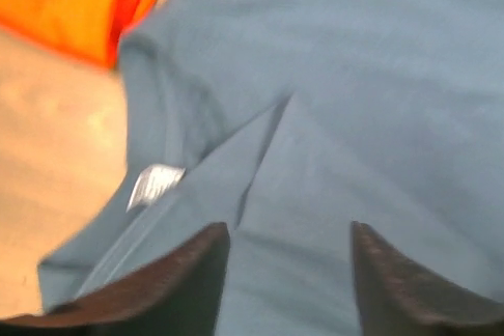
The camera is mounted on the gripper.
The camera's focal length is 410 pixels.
When adding a border on one side to centre the blue-grey cloth at (407,82), which side gets the border, left or right? Right.
Which way should I slide the crop box to centre the blue-grey cloth at (407,82), left or right? Right.
